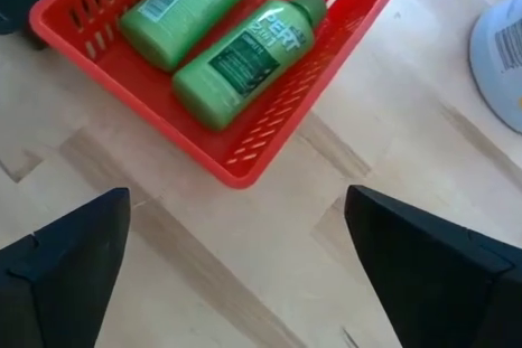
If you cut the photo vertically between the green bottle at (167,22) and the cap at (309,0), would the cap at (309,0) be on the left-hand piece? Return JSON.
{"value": "no"}

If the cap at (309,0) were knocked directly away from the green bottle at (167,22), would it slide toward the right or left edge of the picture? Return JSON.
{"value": "right"}

